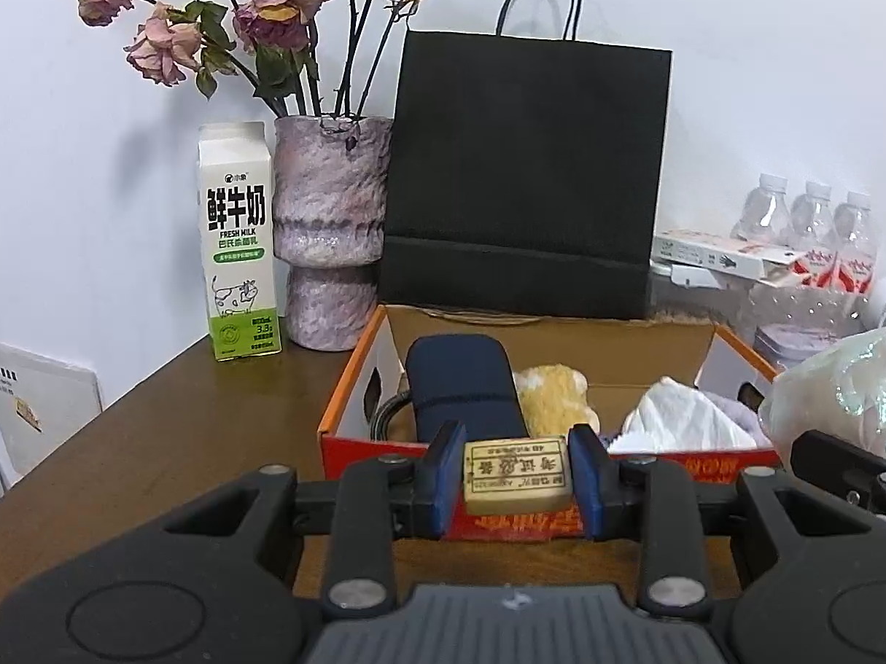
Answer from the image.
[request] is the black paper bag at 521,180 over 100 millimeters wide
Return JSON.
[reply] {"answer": true}
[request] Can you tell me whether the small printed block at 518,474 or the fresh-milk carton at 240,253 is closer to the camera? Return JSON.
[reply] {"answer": "small printed block"}
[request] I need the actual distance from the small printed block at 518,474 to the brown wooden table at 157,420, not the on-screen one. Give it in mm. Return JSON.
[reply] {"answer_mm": 394}
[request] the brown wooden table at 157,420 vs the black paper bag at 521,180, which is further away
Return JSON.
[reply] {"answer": "black paper bag"}
